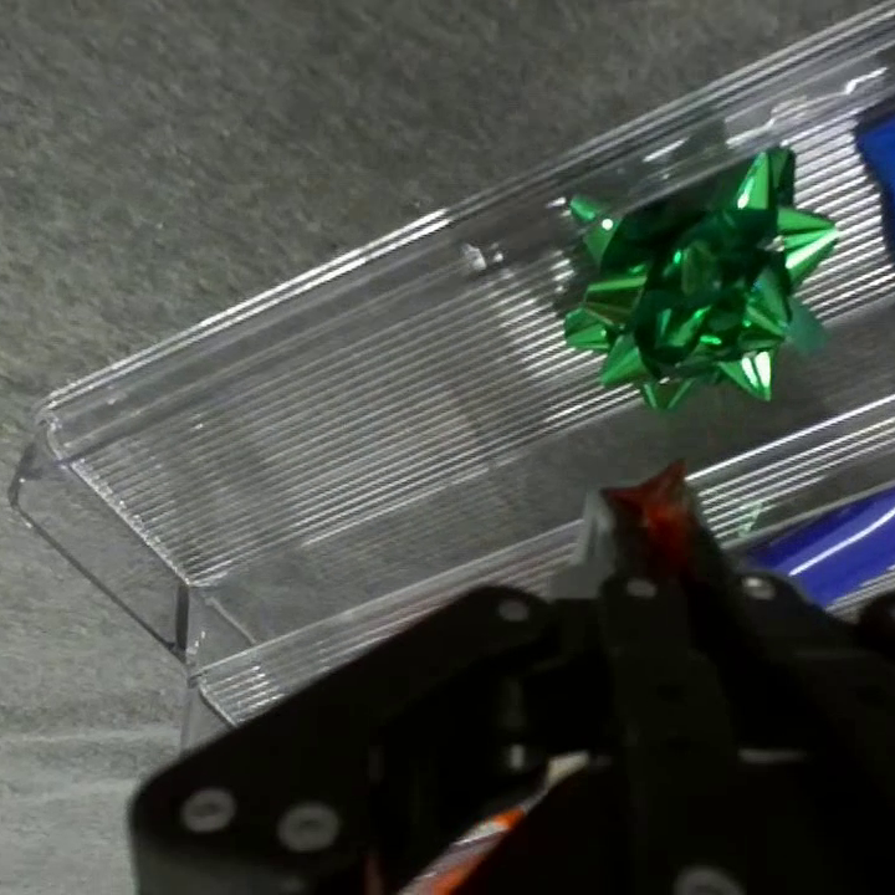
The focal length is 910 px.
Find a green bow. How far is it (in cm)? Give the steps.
Pixel: (694, 292)
Opposite edges: (582, 290), (816, 269)
Span in pixels = √((816 − 582)² + (290 − 269)²) = 235 px
Actual span ≈ 5.8 cm
Distance from the camera = focal length × actual span / span in pixels = 910 × 5.8 / 235 = 22.5 cm
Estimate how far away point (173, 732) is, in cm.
34.6
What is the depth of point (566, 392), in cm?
26.4
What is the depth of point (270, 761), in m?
0.09
